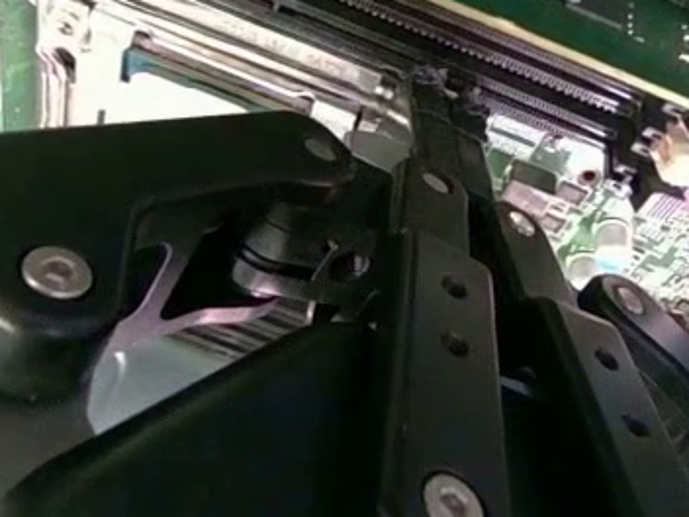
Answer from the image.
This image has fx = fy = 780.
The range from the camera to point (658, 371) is 0.108 m.
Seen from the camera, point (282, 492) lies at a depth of 0.067 m.
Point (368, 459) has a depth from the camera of 0.068 m.
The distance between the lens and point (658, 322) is 0.115 m.
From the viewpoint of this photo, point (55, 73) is 0.170 m away.
